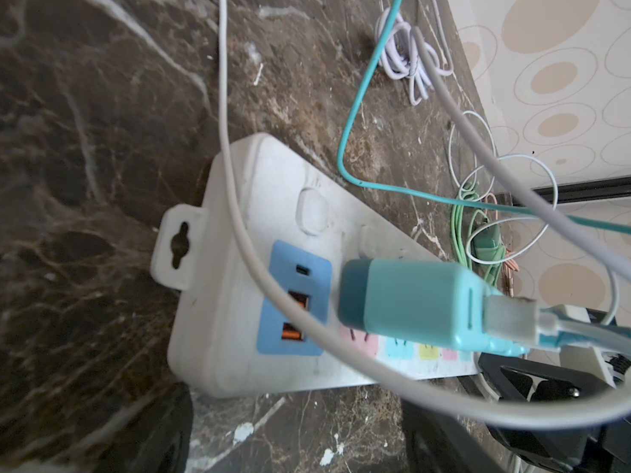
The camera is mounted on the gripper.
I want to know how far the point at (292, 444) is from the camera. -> Around 13.5 centimetres
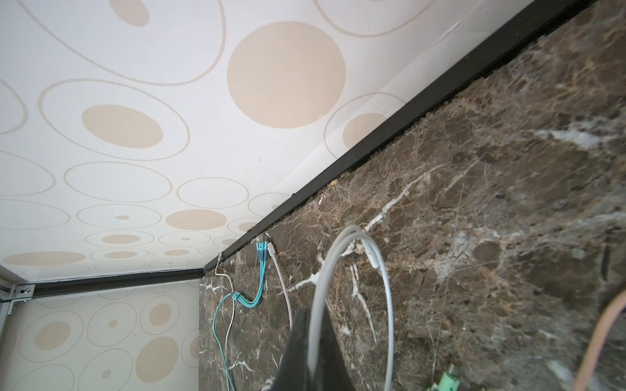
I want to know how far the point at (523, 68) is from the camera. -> Around 14.5 centimetres
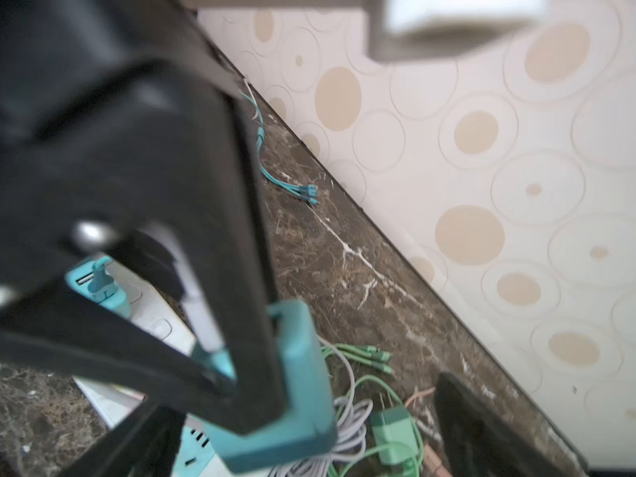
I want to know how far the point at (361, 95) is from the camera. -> Around 48.9 centimetres
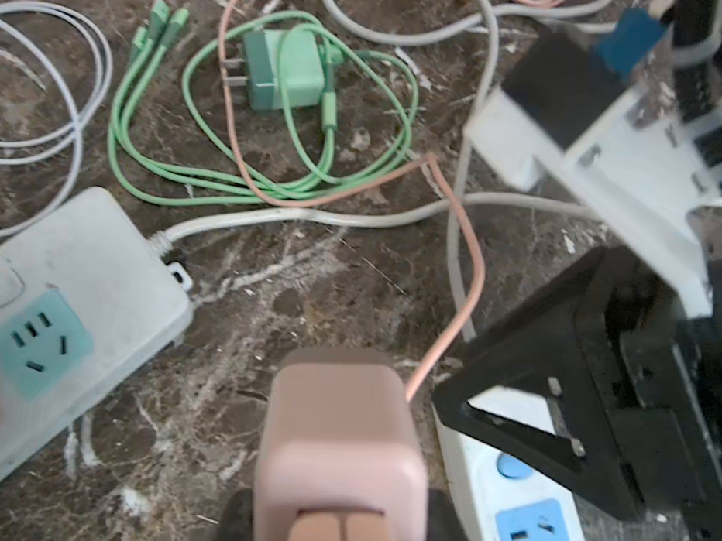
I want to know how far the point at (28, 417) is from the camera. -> Around 21.8 centimetres
